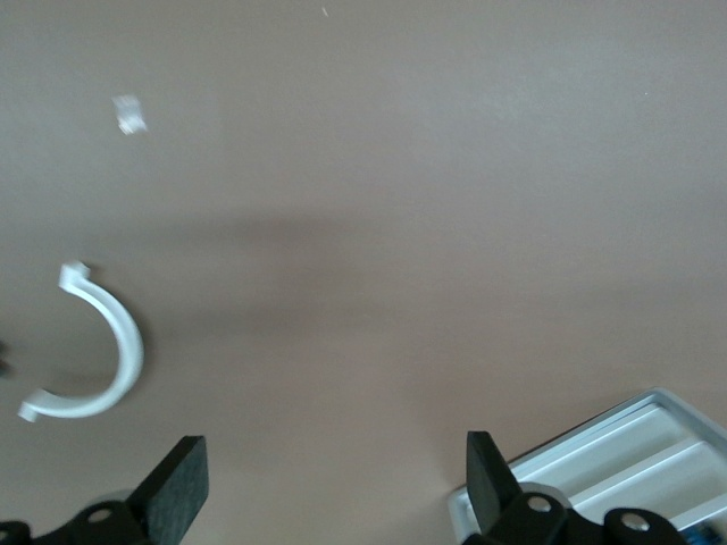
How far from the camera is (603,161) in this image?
0.444 meters

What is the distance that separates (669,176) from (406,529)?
51.0 cm

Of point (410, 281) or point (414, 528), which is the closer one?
point (410, 281)

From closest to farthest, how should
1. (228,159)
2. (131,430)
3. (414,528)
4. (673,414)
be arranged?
(228,159), (673,414), (131,430), (414,528)

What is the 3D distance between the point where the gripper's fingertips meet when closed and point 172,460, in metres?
0.059

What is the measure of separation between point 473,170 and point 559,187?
0.092 m

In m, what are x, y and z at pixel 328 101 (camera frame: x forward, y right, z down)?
(0.428, -0.037, -0.171)

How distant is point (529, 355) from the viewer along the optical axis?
0.497 m

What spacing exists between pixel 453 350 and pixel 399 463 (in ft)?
0.524

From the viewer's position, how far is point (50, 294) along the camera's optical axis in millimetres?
475

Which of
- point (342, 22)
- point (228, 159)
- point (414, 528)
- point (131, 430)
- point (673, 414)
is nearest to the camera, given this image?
point (342, 22)

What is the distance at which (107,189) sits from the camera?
1.466 ft

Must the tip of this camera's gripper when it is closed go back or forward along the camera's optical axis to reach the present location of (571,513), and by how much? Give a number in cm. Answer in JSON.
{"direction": "back", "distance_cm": 5.9}

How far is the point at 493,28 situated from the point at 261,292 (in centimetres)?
34.8

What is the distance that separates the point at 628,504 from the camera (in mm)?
421

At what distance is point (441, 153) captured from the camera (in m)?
0.441

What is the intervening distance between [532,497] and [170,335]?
1.514 ft

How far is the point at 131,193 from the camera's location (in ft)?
1.471

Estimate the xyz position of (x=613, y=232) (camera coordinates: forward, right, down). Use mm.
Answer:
(462, 261, -48)

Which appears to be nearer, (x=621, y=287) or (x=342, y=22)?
(x=342, y=22)

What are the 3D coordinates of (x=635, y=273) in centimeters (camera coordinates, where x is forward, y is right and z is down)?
(47.3, 29.1, -0.5)

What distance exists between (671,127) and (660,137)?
1.4 cm

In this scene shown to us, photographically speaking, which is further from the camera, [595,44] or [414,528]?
[414,528]

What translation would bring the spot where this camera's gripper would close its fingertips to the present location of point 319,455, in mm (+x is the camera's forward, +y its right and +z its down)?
(364, -47, 152)

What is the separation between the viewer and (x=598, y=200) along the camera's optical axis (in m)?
0.454

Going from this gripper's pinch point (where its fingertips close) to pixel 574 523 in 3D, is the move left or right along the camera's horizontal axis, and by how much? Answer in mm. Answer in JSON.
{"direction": "right", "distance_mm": 59}

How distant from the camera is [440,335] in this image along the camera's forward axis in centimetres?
49.0
